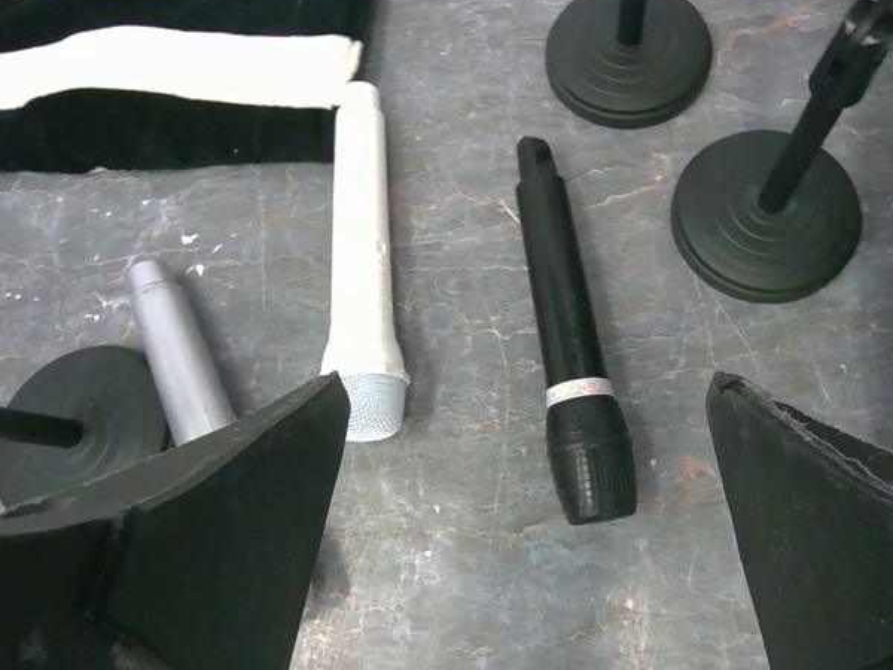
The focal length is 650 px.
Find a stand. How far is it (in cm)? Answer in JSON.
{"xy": [630, 36], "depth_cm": 41.4}
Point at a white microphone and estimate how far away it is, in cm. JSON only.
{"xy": [362, 356], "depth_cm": 34.4}
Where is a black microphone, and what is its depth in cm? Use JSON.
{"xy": [585, 428], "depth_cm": 32.6}
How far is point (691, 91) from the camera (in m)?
0.42
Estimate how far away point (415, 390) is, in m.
0.38
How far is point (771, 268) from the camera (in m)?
0.37
